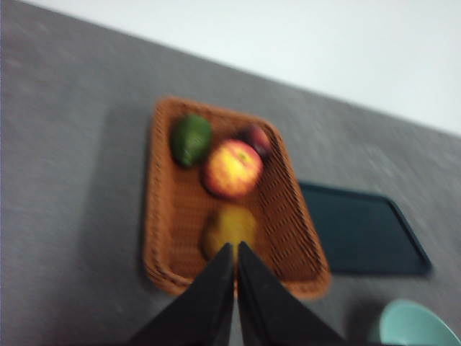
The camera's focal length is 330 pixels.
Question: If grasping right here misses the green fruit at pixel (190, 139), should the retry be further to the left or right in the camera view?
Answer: left

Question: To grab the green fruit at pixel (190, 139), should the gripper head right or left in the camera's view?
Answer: left

